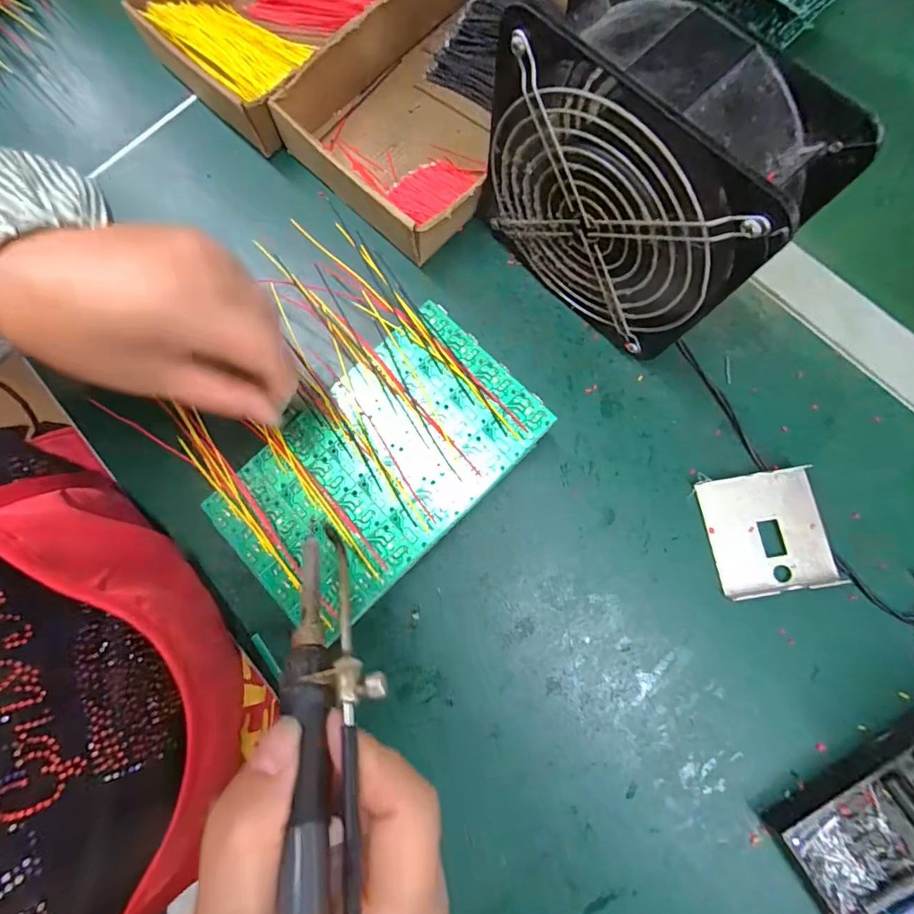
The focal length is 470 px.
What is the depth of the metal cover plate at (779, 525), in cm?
28.1
